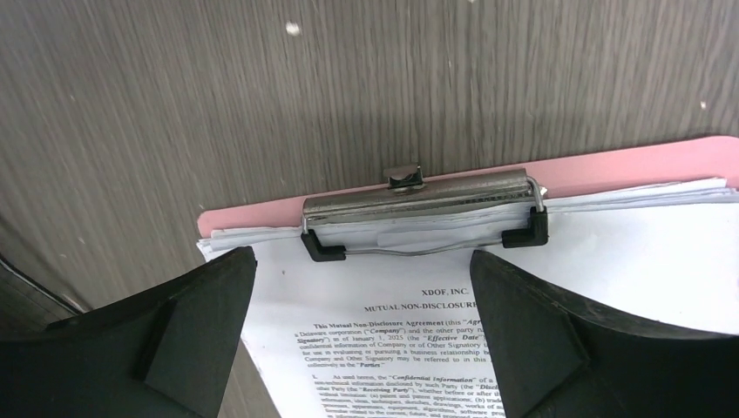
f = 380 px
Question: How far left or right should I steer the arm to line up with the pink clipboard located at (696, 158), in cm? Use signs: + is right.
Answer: +10.7

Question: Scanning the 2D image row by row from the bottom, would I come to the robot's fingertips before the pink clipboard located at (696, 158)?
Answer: yes

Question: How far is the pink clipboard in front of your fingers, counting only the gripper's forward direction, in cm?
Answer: 0.6

